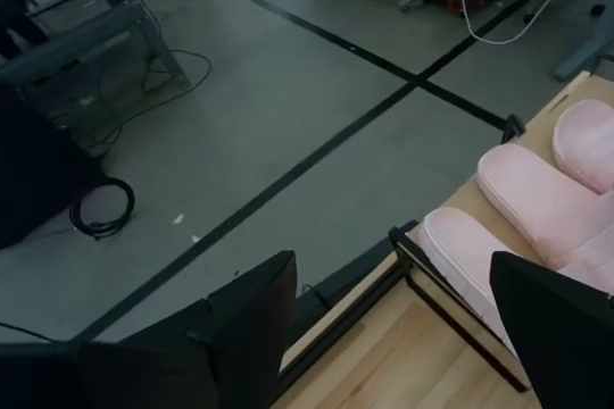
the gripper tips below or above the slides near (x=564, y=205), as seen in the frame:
Below.
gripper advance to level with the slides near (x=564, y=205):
10.8 inches.
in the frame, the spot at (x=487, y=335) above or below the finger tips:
Below.
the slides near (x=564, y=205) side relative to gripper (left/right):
Right.
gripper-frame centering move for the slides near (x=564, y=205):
8.1 inches right; 3.0 inches down.
